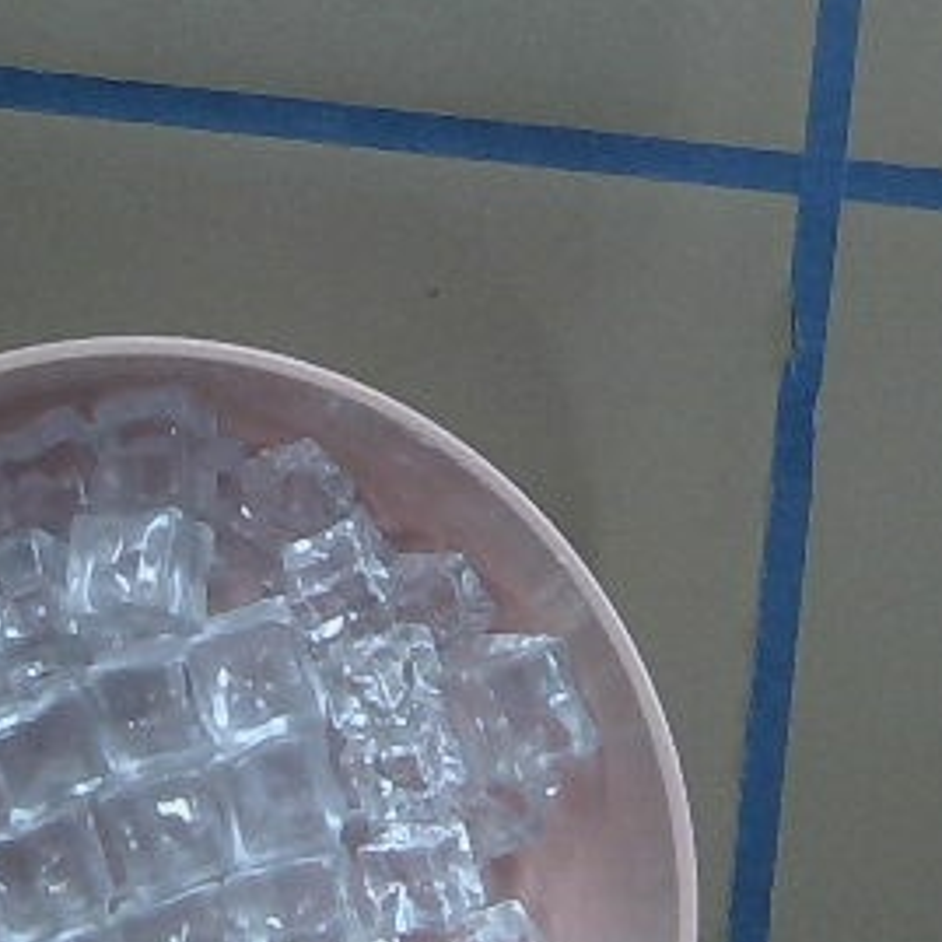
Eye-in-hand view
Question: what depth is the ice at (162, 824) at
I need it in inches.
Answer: 12.9 inches

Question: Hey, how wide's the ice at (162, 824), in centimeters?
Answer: 2.6 centimeters

